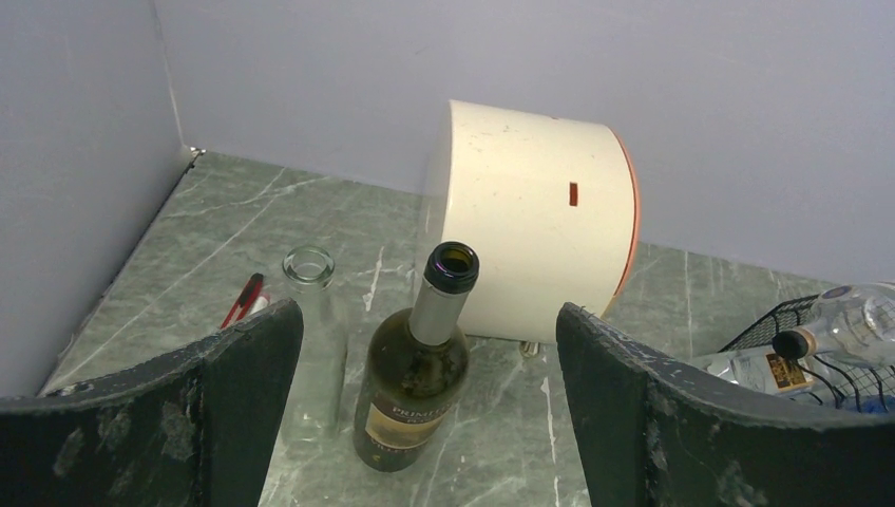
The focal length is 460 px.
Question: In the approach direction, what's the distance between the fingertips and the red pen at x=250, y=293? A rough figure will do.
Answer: The red pen at x=250, y=293: 21 cm.

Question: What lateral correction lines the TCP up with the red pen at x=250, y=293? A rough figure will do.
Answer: It's 22 cm to the left.

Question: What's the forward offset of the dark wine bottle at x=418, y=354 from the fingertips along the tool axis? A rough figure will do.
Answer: The dark wine bottle at x=418, y=354: 6 cm.

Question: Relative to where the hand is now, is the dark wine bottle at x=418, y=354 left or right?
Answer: Left, as far as I can tell.

